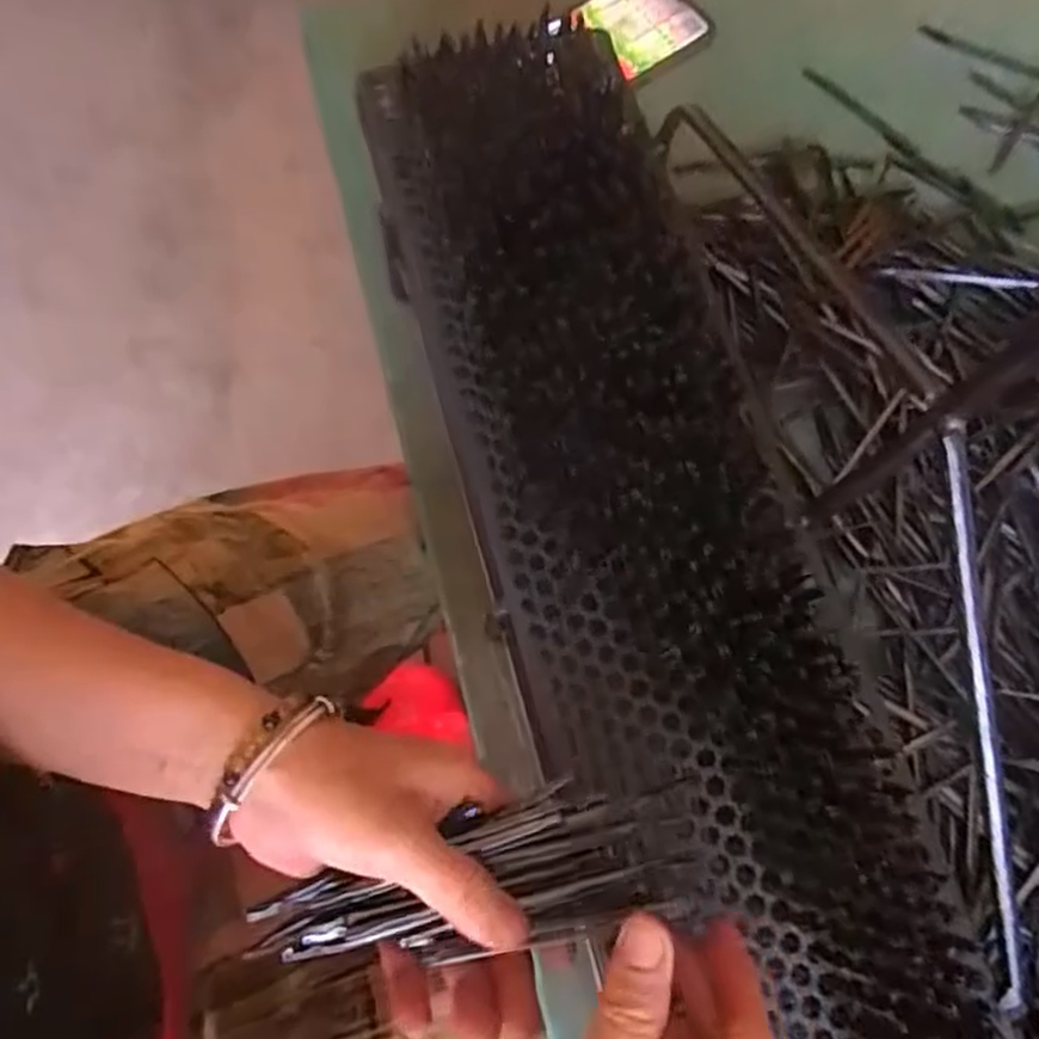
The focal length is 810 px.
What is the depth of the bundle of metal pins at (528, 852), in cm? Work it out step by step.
Edge pixels: (246, 951), (695, 838)
True size ≈ 17.3 cm
Apparent size = √((695 - 246)² + (951 - 838)²) = 463 px
Depth = focal length × true size / apparent size = 810 × 17.3 / 463 = 30.3 cm
